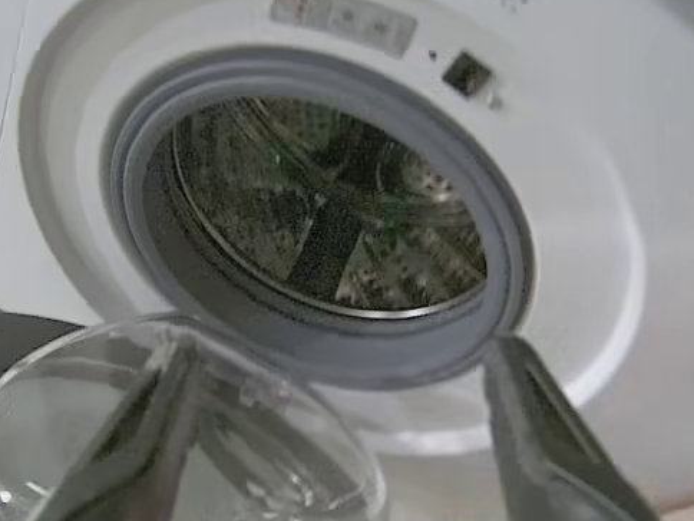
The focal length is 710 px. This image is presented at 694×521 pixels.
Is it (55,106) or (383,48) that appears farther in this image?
(55,106)

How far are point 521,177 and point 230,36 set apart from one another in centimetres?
20.1

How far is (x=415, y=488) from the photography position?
726 millimetres

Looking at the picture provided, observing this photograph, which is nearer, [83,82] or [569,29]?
[569,29]

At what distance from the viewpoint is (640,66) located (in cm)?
35.7

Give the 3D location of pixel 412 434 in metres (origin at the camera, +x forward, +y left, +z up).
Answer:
(0.682, -0.062, -0.168)

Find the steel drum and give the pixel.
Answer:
(326, 204)

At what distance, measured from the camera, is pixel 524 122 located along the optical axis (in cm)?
41.6

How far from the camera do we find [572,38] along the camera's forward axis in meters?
0.35

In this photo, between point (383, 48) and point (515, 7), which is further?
point (383, 48)

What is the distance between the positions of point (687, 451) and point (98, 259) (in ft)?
1.70

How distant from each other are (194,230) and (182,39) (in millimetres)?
241

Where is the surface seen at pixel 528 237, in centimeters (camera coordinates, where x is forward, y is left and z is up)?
(48.5, -12.4, 1.5)

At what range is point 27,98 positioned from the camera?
1.593 feet

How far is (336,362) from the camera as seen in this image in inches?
25.85

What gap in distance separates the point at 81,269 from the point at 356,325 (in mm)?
261

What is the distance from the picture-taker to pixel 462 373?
0.60 metres

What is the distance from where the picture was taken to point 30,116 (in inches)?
19.69
